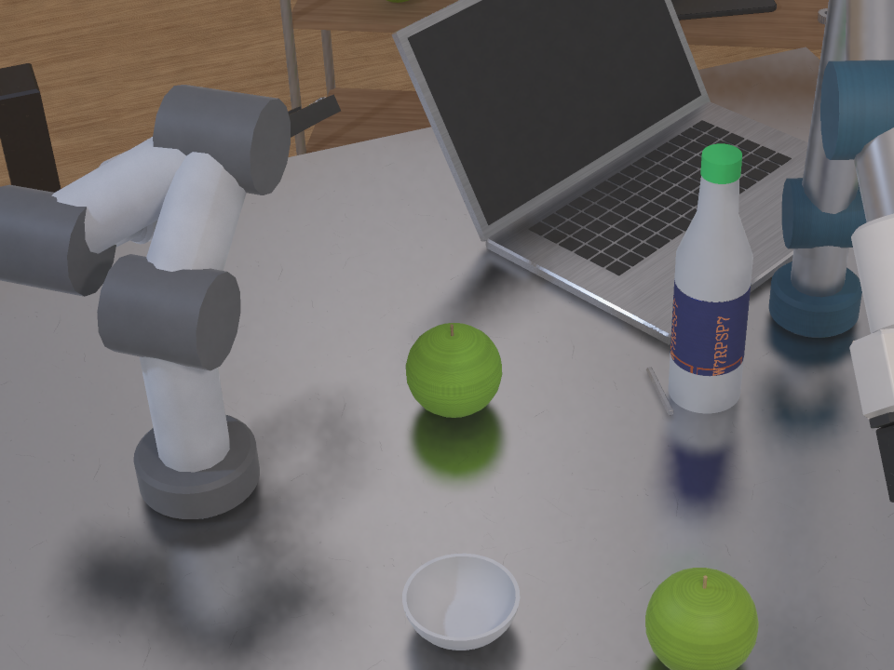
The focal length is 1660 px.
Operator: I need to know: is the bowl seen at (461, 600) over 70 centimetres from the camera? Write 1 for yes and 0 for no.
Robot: 1
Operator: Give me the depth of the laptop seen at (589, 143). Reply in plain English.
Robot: Relative to the camera, the laptop seen at (589, 143) sits at a depth of 163 centimetres.
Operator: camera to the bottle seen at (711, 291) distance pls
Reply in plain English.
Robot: From the look of it, the bottle seen at (711, 291) is 128 centimetres from the camera.
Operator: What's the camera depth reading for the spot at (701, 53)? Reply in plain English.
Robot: From the lens, the spot at (701, 53) is about 352 centimetres away.
